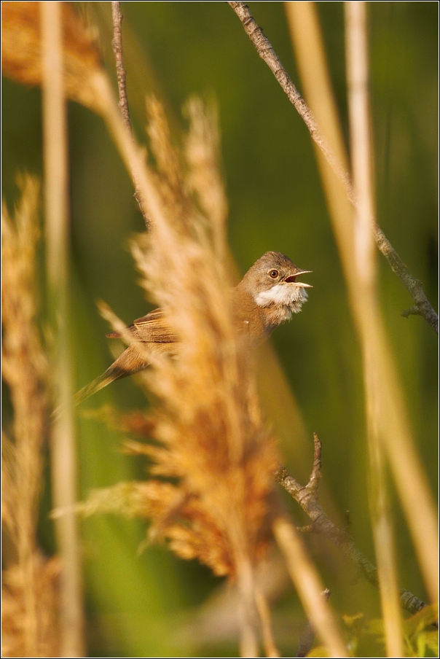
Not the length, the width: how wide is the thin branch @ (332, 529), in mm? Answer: 7 mm, roughly.
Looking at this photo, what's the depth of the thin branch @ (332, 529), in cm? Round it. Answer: Somewhere near 49 cm.
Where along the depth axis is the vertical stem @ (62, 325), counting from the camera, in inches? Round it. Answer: Estimated at 17 in.
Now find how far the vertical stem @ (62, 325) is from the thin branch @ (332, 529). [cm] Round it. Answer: The distance is about 16 cm.
